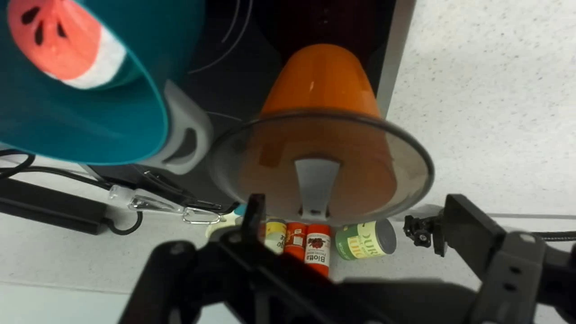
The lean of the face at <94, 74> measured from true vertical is 87°.
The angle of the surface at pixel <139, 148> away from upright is 2°.
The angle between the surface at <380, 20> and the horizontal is 1°.
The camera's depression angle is 33°.
